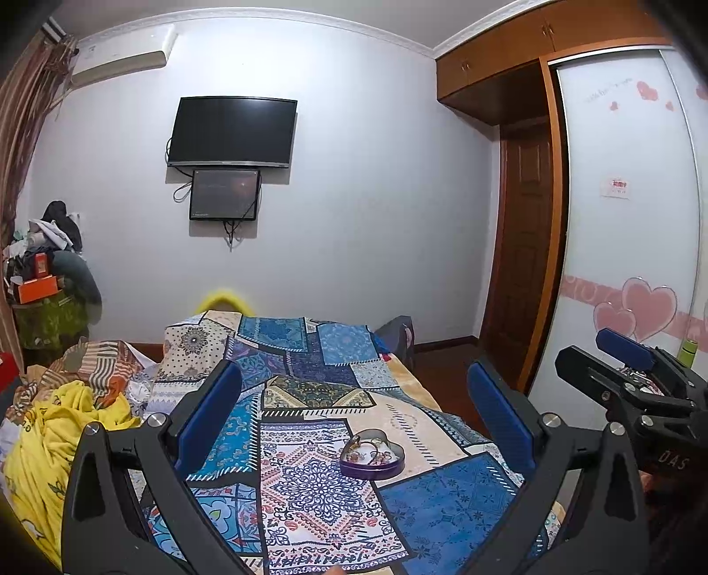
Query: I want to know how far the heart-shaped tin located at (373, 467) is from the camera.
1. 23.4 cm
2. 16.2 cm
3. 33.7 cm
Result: 3
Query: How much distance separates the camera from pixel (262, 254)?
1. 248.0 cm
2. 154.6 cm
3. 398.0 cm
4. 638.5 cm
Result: 2
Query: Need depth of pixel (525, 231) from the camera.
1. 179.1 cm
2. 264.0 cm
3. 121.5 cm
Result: 1
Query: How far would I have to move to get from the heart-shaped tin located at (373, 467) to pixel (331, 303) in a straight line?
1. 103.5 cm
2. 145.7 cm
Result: 2
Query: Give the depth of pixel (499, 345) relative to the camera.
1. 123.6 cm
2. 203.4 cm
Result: 2
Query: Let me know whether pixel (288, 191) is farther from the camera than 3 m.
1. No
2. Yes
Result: 1
